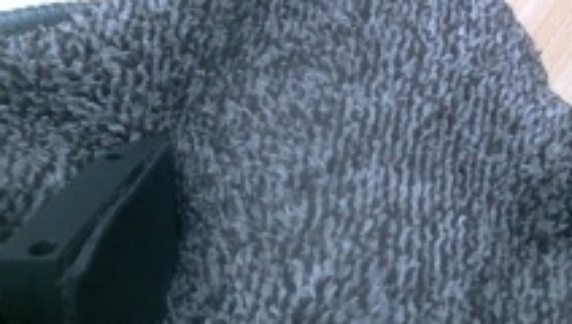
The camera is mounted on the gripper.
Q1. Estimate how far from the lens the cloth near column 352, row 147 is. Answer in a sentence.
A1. Relative to the camera, the cloth near column 352, row 147 sits at a depth of 99 mm.

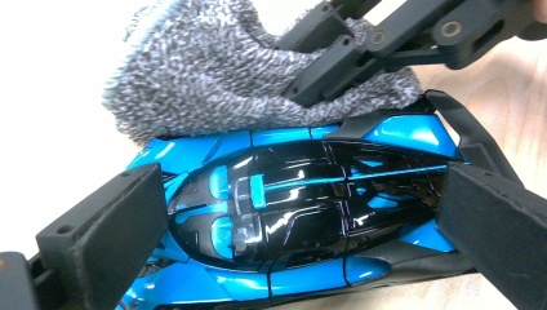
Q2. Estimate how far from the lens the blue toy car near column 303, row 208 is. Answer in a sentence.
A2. Relative to the camera, the blue toy car near column 303, row 208 sits at a depth of 87 mm.

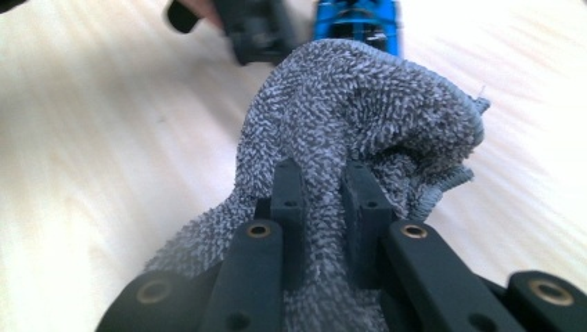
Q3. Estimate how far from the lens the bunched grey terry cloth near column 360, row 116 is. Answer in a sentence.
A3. Relative to the camera, the bunched grey terry cloth near column 360, row 116 sits at a depth of 101 mm.

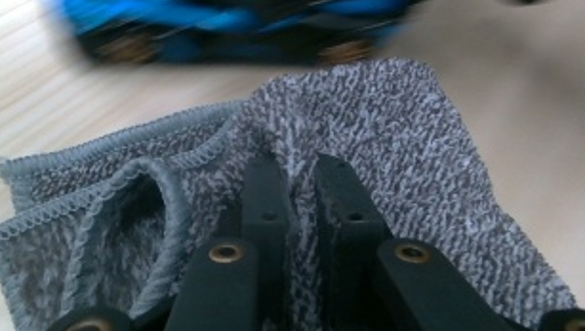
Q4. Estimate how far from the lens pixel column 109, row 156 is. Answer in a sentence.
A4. Relative to the camera, pixel column 109, row 156 sits at a depth of 117 mm.

